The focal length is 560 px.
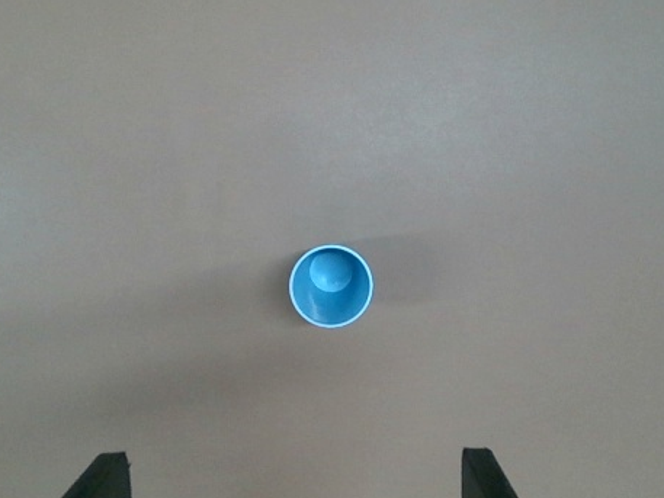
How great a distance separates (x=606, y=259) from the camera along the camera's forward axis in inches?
24.35

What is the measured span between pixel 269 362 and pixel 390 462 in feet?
0.604

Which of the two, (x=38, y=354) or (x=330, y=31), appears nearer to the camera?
(x=330, y=31)

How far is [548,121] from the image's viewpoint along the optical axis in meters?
0.602

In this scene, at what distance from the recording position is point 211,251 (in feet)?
2.063

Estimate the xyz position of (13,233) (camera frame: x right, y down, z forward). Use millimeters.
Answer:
(-357, -18, 628)

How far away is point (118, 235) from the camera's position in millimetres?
626

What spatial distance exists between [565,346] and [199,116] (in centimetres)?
48.0

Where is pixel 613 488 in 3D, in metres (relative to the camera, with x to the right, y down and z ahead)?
(0.331, 0.282, 0.650)

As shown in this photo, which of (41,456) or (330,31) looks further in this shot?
(41,456)

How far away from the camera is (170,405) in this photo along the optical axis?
0.649 meters

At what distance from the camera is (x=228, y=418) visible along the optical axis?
650mm

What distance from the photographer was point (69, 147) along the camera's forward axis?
615 millimetres

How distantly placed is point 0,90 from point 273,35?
304 millimetres

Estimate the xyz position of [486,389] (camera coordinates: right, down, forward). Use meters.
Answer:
(0.176, 0.161, 0.639)

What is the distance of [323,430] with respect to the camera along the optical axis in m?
0.650

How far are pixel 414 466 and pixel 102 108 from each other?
1.759ft

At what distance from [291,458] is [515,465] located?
0.261 meters

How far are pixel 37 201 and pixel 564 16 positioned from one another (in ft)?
1.981

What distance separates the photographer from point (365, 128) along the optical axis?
0.608 m
